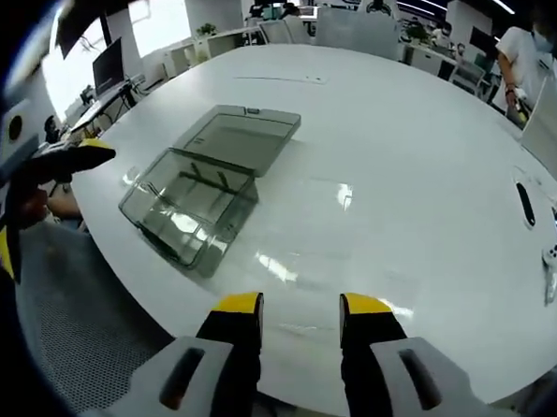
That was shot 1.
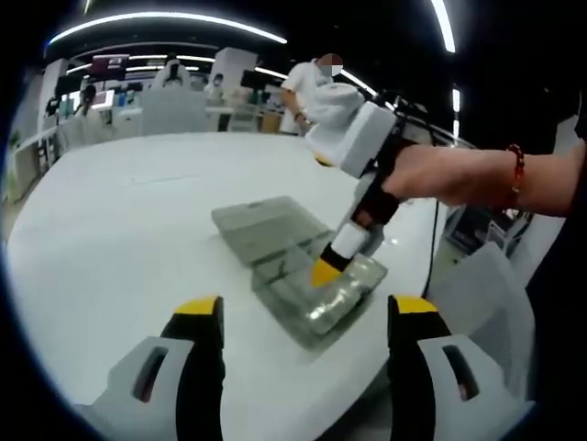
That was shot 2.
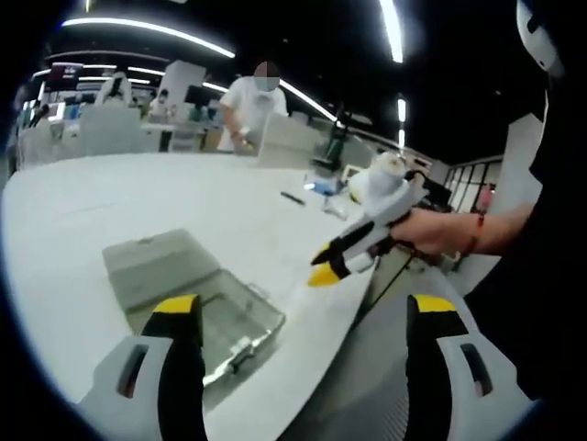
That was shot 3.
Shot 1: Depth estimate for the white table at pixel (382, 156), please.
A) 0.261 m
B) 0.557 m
A
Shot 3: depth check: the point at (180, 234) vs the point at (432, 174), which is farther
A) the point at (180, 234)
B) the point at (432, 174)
B
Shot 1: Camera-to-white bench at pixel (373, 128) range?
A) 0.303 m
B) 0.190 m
A
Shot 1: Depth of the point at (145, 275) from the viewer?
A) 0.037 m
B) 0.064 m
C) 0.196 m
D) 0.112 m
C
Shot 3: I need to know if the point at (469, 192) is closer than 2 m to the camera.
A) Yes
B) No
B
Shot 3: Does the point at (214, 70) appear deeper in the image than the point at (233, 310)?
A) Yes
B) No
A
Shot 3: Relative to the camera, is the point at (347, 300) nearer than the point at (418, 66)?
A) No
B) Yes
B
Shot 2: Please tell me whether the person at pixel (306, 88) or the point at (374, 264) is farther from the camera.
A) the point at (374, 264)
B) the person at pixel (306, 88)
B
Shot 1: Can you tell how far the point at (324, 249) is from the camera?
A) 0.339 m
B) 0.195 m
B
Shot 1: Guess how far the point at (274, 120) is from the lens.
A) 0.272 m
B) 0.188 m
A
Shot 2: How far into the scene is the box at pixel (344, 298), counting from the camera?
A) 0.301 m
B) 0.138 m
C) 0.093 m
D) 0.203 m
D
